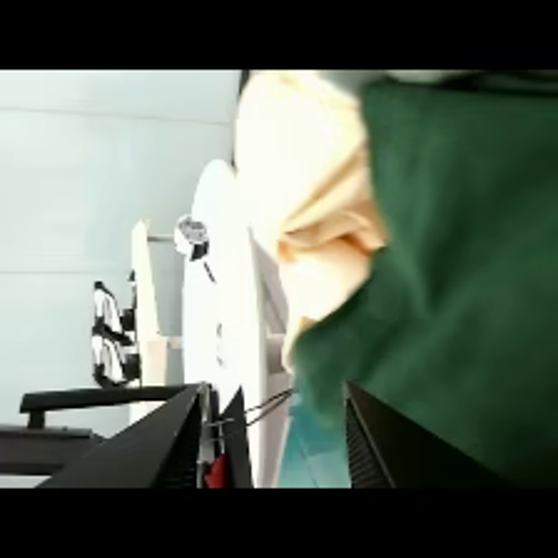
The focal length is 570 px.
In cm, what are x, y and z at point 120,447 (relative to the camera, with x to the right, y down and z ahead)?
(-2.6, 2.9, 12.1)

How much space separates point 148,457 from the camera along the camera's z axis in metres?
0.117

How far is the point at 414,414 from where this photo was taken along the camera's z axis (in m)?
0.191

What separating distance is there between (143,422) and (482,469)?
0.075 meters

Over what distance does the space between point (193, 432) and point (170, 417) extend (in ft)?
0.043

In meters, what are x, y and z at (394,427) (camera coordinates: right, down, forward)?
(0.037, 0.028, 0.137)

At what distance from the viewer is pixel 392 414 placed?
144mm

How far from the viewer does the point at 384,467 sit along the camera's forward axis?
0.129 meters

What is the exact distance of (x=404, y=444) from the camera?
127 mm

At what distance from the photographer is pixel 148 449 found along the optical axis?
12.1 centimetres

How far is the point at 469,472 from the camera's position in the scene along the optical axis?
113mm

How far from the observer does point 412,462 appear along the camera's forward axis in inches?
4.74

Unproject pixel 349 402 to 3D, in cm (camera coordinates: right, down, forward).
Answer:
(3.1, 2.6, 16.3)

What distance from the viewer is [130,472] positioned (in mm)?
110
